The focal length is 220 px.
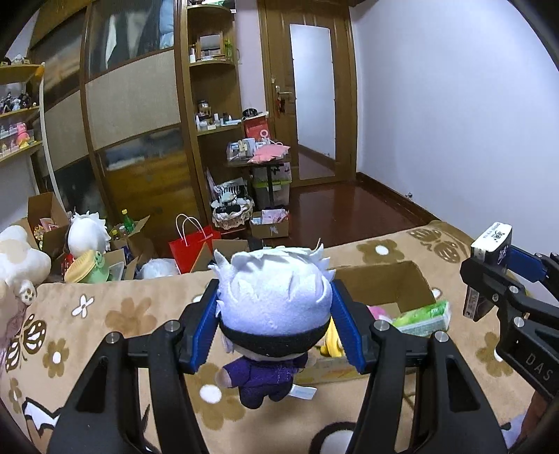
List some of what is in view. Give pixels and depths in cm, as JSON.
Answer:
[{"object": "cardboard box", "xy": [391, 283], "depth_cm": 33.0}, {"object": "white-haired plush doll", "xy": [274, 307], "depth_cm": 9.3}]

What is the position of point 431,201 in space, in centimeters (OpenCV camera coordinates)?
(115.4, -20.3, 130.2)

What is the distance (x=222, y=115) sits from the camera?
1301 millimetres

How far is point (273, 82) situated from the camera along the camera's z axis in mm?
1548

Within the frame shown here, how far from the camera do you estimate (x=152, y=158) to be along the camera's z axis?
118.0 centimetres

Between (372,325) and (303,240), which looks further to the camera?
(303,240)

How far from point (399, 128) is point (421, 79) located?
49.6 centimetres

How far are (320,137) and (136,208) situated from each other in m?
1.73

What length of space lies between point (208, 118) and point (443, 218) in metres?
1.76

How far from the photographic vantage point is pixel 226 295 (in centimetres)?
10.2

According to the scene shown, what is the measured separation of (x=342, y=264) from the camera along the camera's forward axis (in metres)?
0.48

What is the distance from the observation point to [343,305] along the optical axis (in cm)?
9.4

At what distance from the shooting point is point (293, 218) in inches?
64.24

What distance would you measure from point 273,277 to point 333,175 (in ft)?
7.29

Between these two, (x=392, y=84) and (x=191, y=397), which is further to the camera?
(x=392, y=84)

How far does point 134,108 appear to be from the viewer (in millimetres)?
908

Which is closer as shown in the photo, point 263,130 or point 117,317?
point 117,317

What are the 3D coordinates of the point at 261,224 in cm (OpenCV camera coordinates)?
(-9.0, -2.3, 130.1)
